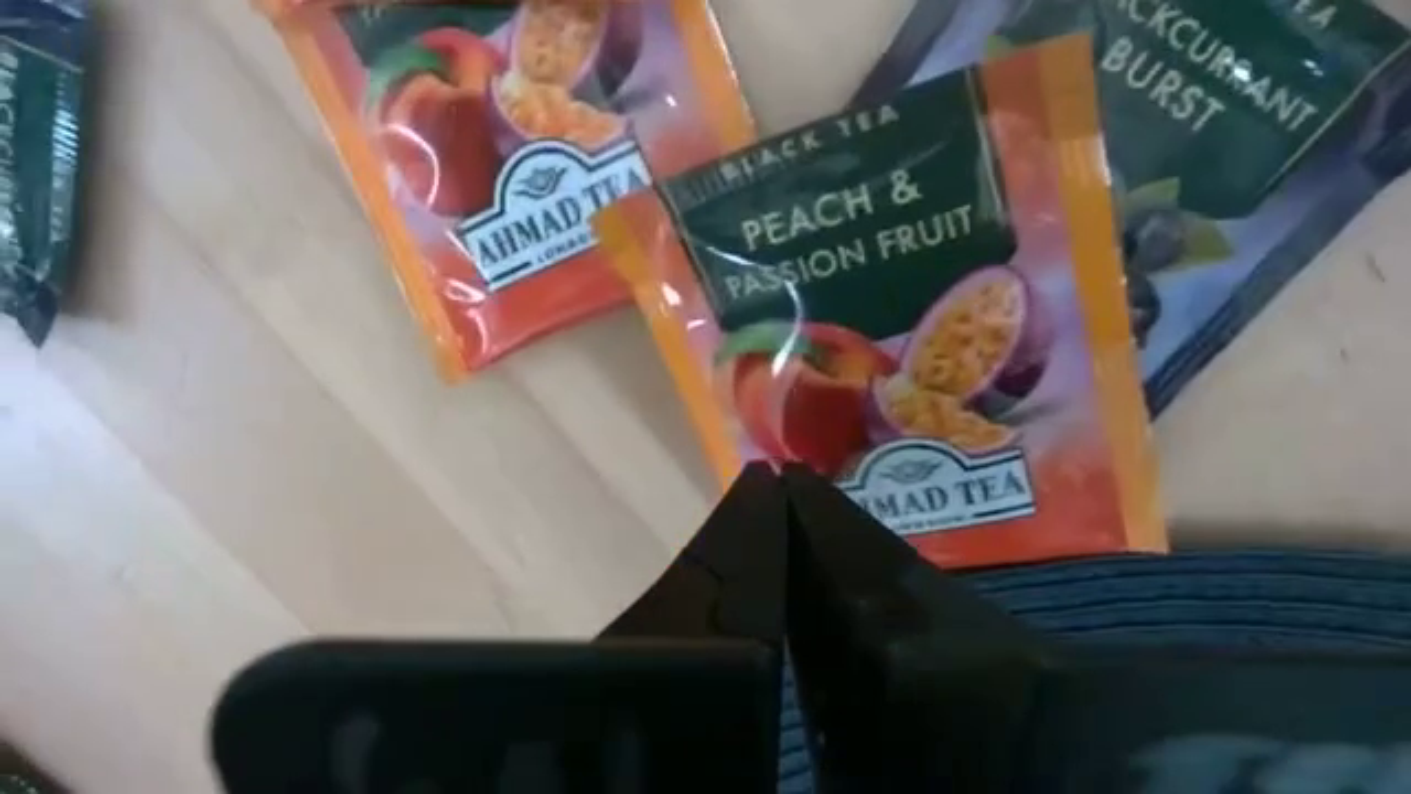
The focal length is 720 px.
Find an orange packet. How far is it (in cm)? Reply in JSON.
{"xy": [938, 497], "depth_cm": 11.1}
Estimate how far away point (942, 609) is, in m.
0.064
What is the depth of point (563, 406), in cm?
12.7
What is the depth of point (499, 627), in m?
0.145
